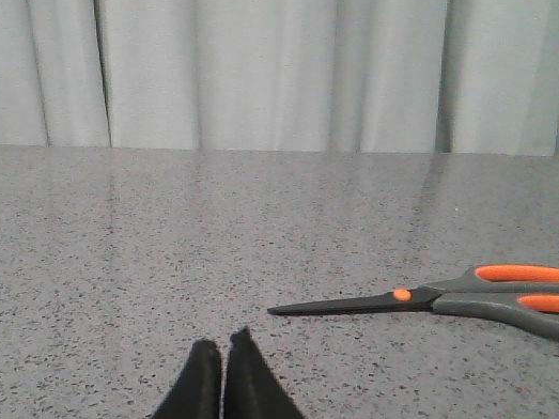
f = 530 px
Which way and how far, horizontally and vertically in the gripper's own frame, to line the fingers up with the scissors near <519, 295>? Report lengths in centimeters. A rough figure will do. The gripper should go 18 centimeters to the right and 8 centimeters down.
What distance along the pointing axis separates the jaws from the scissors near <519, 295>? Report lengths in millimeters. 181 millimeters ahead.
